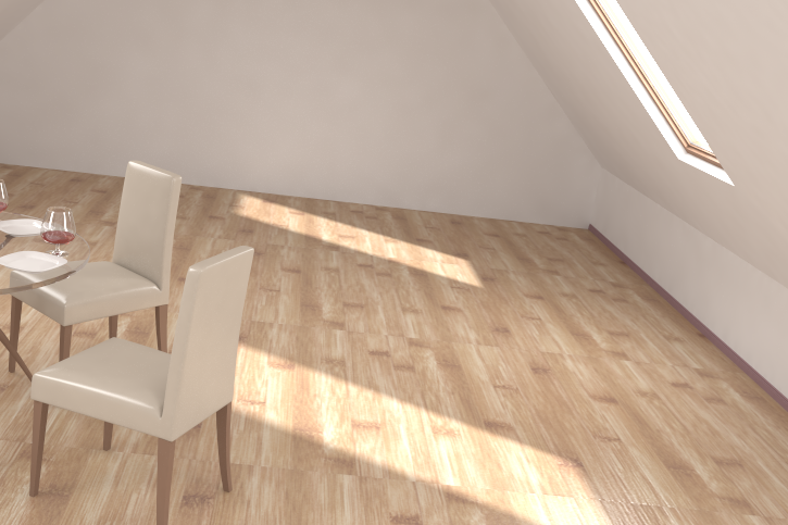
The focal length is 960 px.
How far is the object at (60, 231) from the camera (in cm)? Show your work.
Opposite edges: (59, 206), (59, 256)
True size ~ 19.7 cm
Apparent size = 256 - 206 = 50 px
Depth = focal length * true size / apparent size = 960 * 19.7 / 50 = 378.2 cm
